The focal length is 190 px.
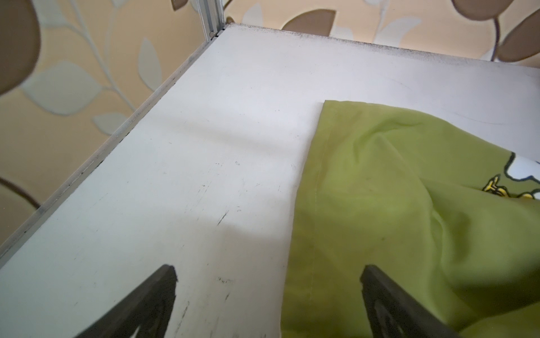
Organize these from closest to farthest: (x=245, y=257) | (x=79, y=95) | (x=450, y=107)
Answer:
1. (x=245, y=257)
2. (x=79, y=95)
3. (x=450, y=107)

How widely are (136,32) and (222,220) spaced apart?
0.846 ft

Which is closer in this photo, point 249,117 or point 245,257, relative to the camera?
point 245,257

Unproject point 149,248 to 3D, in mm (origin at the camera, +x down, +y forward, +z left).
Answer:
(60, 152, 98)

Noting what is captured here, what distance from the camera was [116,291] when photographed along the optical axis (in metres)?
0.137

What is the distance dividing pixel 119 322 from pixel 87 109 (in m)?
0.247

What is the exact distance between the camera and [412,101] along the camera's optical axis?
9.67 inches

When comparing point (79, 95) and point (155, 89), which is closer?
point (79, 95)

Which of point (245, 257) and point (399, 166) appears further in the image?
point (399, 166)

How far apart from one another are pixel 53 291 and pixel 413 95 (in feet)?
1.343

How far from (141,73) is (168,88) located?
0.119 feet

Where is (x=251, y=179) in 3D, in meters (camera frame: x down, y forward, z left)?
(0.009, 0.185, 0.018)

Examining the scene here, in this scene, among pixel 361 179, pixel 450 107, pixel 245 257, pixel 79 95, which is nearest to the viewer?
pixel 245 257

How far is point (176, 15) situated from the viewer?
292 mm

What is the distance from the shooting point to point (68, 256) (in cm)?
15.0

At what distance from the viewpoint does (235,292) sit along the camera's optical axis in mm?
135

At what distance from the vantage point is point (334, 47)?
328 mm

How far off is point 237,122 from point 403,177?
7.01 inches

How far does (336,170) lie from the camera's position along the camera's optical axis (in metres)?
0.177

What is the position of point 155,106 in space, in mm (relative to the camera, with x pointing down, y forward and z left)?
(-79, 256, 156)

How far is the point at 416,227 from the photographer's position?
139 millimetres

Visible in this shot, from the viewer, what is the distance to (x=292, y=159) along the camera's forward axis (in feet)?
0.640

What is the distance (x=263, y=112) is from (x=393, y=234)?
178 mm
